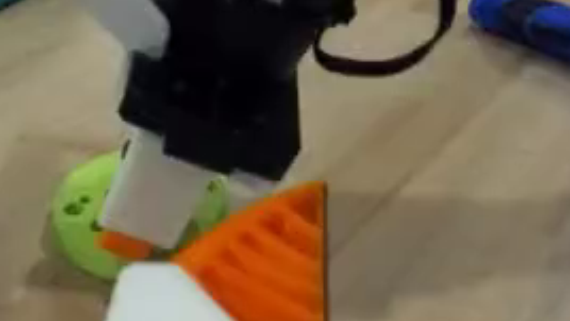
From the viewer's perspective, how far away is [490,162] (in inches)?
19.49

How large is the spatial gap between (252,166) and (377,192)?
19.2cm

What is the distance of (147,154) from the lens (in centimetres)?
29.0

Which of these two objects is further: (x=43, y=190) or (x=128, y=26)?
(x=43, y=190)

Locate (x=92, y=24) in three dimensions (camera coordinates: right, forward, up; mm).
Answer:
(-144, 594, 102)

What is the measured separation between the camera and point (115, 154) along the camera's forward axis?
435 mm

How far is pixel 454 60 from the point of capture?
0.60 meters

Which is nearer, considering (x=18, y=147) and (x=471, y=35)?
(x=18, y=147)

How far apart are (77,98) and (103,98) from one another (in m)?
0.02

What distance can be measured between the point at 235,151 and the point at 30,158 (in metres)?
0.22

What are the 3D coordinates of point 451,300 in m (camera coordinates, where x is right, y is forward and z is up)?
(0.086, 0.394, -0.072)

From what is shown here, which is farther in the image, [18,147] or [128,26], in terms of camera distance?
[18,147]

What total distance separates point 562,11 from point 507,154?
0.538ft

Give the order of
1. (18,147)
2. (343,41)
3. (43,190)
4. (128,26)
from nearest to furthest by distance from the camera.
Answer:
(128,26), (43,190), (18,147), (343,41)

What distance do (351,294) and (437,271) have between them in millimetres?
51

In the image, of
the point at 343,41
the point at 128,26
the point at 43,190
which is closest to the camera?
the point at 128,26

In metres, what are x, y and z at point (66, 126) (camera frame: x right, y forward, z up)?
(-0.134, 0.487, 0.021)

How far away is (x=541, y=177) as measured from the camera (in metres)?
0.49

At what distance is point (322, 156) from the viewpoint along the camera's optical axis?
0.48 m

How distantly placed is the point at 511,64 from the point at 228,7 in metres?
0.39

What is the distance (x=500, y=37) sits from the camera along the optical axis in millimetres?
638

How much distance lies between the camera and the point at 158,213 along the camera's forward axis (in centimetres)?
30.7

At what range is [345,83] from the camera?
558 millimetres
